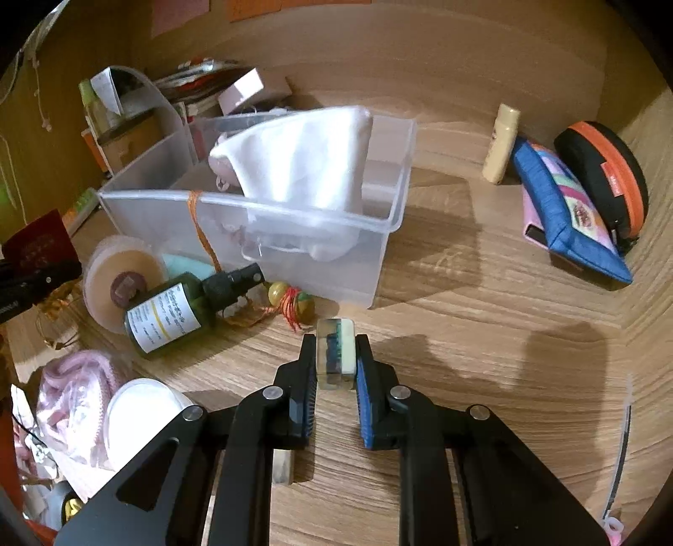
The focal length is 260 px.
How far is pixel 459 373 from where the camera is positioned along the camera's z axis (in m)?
0.13

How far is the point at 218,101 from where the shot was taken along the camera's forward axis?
0.854 ft

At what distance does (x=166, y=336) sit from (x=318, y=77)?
0.34 m

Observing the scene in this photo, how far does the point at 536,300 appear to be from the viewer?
0.519 ft

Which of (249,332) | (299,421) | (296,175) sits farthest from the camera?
(249,332)

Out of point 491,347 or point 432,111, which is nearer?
point 491,347

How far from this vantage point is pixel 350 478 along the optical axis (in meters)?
0.10

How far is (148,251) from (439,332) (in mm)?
194

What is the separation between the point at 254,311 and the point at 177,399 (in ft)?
0.26

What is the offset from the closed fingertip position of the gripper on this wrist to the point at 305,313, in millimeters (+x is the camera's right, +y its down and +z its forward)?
(-16, -17, 21)

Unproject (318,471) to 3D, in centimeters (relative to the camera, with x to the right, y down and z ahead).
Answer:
(-0.7, 9.6, 10.4)

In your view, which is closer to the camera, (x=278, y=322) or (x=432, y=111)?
(x=278, y=322)

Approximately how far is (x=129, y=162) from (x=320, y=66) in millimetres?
264

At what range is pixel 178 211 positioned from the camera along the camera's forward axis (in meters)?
0.14

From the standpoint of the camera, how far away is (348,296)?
158 mm

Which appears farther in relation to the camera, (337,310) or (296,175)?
(337,310)

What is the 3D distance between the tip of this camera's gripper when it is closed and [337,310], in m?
0.04

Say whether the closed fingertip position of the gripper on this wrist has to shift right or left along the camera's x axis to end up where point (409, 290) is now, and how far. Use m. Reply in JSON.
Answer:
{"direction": "right", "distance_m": 0.051}

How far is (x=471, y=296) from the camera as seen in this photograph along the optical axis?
165mm

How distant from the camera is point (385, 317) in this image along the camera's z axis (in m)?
0.16

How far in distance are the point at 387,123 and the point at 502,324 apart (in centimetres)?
19.1

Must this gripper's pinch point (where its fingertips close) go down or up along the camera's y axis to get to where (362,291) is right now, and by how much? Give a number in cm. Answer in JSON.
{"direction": "up", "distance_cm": 3.0}

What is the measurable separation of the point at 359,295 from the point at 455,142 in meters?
0.27

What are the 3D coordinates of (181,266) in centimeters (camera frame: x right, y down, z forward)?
(-11.8, -1.1, 18.0)

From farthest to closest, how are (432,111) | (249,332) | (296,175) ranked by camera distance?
(432,111)
(249,332)
(296,175)

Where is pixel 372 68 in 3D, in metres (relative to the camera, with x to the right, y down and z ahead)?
(0.050, -0.263, 0.241)

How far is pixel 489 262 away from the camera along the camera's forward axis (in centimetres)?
18.4
